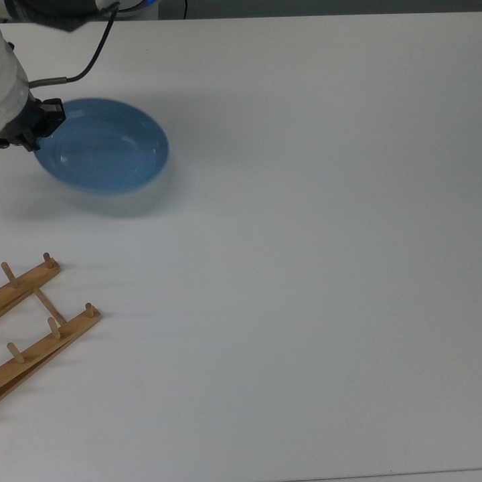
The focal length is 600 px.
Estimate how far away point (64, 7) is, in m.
0.543
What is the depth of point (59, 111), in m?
0.748
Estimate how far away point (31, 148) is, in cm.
82.8
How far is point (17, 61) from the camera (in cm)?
61.3
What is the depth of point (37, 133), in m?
0.791
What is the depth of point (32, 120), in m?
0.703
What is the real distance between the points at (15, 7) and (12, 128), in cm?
16.0
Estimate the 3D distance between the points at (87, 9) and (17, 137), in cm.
25.8
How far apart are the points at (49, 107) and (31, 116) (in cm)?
5.0
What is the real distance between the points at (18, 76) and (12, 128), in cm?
8.8
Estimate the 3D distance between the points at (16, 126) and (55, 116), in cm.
7.9
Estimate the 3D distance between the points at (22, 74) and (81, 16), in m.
0.103
